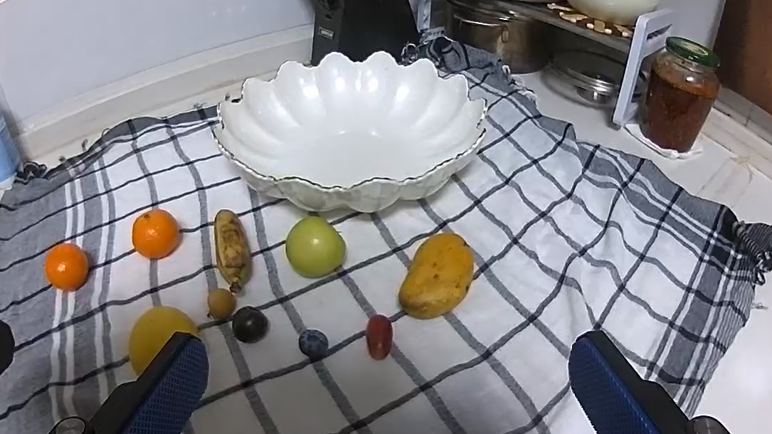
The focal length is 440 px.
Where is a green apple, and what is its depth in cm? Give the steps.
Pixel: (316, 245)
Edge pixels: (292, 227), (336, 271)
Apparent span = sqrt((336 - 292)^2 + (271 - 227)^2) = 62 px
Actual span ≈ 4.9 cm
Depth = focal length * actual span / apparent span = 440 * 4.9 / 62 = 34.8 cm
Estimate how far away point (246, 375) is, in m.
0.288
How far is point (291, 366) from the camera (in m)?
0.296
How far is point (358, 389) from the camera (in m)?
0.283
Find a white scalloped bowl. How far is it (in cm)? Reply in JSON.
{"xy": [351, 137], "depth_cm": 51.9}
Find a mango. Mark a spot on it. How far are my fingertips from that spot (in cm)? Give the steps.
Where the fingertips would meet: at (391, 327), depth ≈ 12.9 cm
Mango: at (437, 276), depth ≈ 32.2 cm
Forward = object depth - fingertip depth = 32.2 - 12.9 = 19.3 cm
Right of the fingertips ≈ 3.5 cm
Down from the fingertips ≈ 1.5 cm
Distance = sqrt(forward^2 + right^2 + down^2) = sqrt(19.3^2 + 3.5^2 + 1.5^2) = 19.7 cm
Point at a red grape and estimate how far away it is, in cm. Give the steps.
Pixel: (380, 334)
Edge pixels: (378, 314), (378, 360)
Apparent span = 360 - 314 = 46 px
Actual span ≈ 3.3 cm
Depth = focal length * actual span / apparent span = 440 * 3.3 / 46 = 31.6 cm
